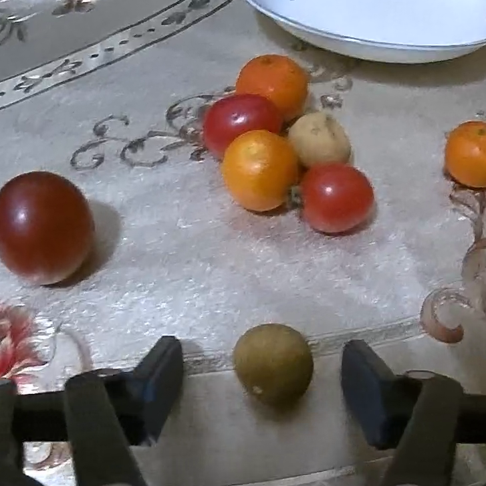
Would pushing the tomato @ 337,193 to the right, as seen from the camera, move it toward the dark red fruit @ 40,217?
no

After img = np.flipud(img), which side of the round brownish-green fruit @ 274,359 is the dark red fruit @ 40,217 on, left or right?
left

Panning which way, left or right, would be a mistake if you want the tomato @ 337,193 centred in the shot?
left

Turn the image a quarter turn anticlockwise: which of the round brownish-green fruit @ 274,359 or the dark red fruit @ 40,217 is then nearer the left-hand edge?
the dark red fruit

